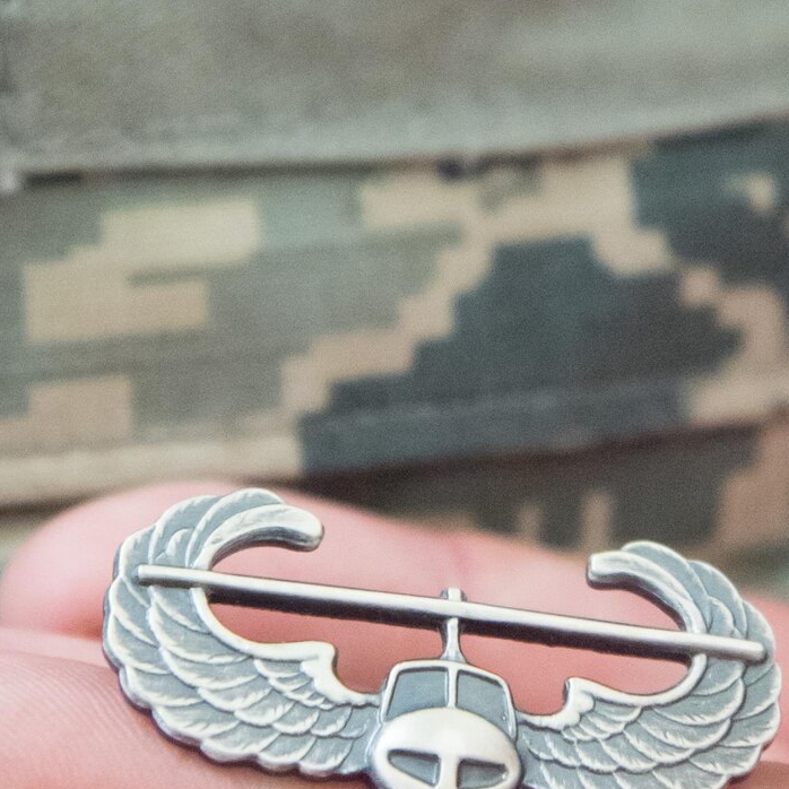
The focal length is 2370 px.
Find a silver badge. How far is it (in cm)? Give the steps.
Position in the image: (440, 699)
Edges: (105, 631), (779, 721)
Size in pixels = √((779 − 105)² + (721 − 631)²) = 680 px
Real size ≈ 3.8 cm
Distance from the camera = focal length × real size ÷ size in pixels = 2370 × 3.8 ÷ 680 = 13.2 cm
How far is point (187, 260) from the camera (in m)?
0.161
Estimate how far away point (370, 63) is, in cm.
16.5
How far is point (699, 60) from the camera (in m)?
0.173
